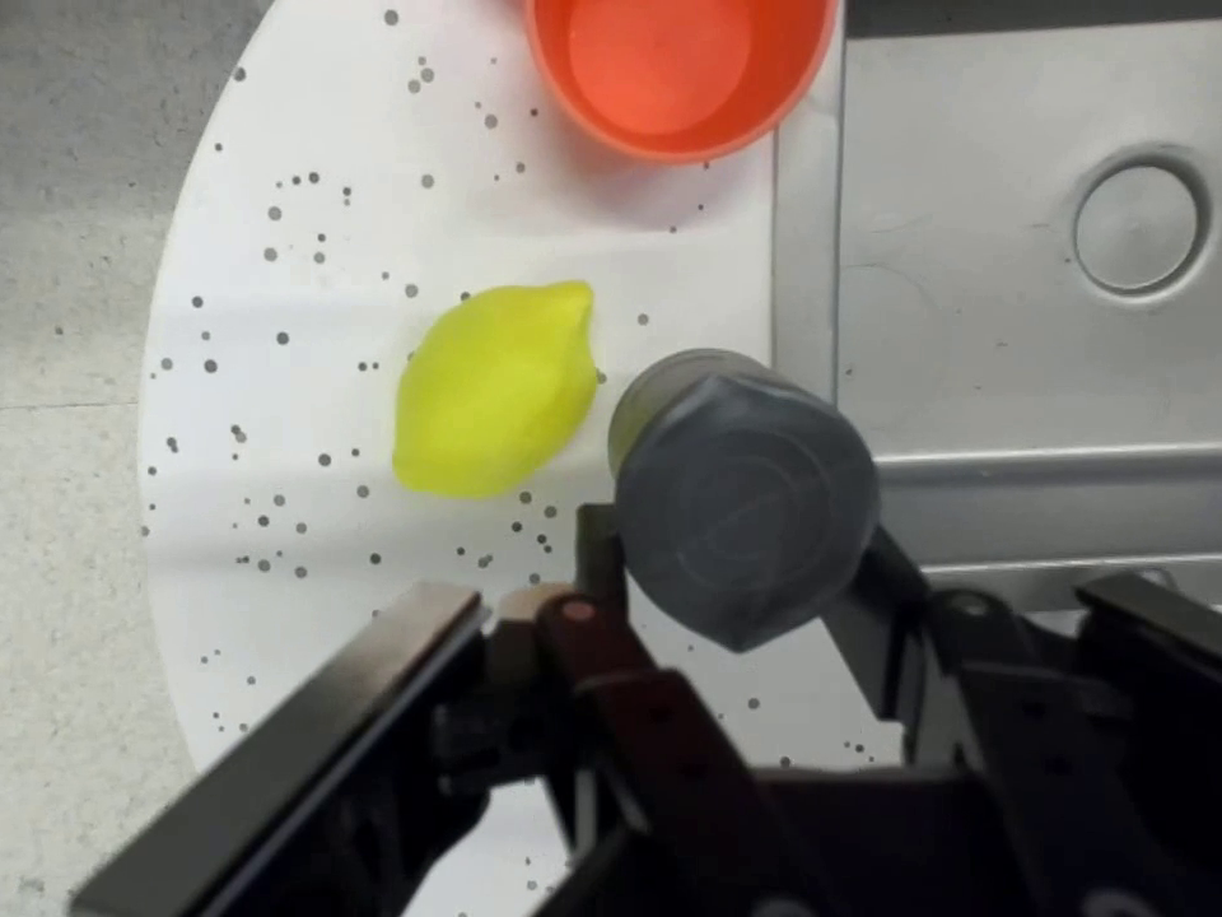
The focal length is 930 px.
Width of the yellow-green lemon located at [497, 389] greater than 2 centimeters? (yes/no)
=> Yes.
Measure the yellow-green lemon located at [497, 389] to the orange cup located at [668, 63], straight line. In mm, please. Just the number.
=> 85
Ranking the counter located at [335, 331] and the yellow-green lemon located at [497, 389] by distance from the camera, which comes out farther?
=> counter
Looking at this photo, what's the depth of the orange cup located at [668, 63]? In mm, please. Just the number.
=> 212
